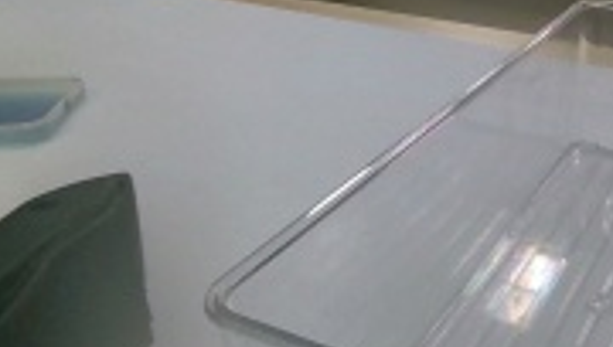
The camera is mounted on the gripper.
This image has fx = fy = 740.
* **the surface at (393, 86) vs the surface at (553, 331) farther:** the surface at (393, 86)
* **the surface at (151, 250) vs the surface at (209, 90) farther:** the surface at (209, 90)
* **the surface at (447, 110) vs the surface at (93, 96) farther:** the surface at (93, 96)
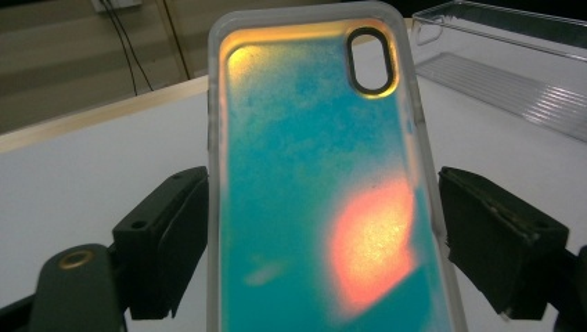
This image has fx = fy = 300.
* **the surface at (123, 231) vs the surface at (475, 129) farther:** the surface at (475, 129)
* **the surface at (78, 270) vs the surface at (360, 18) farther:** the surface at (360, 18)
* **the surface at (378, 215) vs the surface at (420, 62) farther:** the surface at (420, 62)
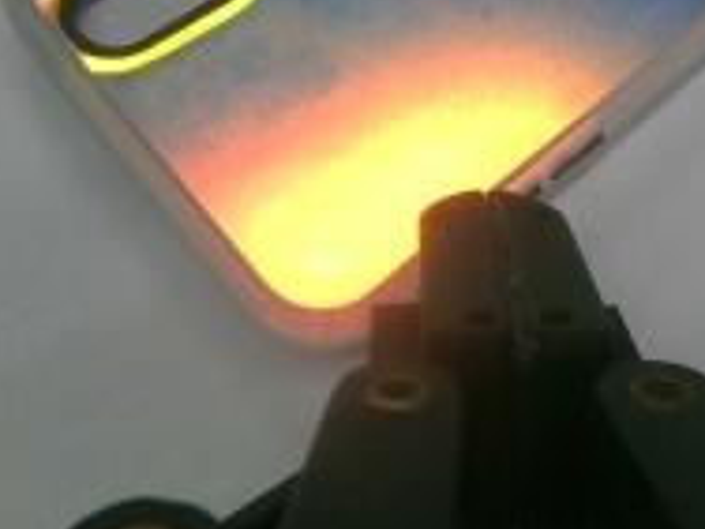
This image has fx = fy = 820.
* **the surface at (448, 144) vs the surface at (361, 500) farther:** the surface at (448, 144)
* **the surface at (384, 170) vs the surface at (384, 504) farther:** the surface at (384, 170)
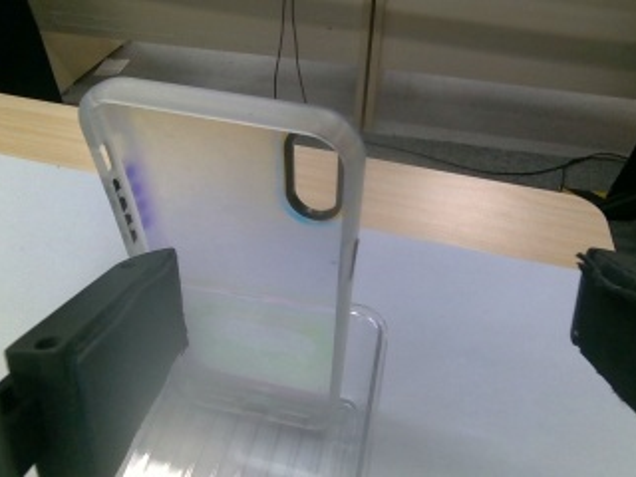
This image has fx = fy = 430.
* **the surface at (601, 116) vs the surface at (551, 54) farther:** the surface at (601, 116)
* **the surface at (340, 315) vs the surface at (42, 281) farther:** the surface at (42, 281)
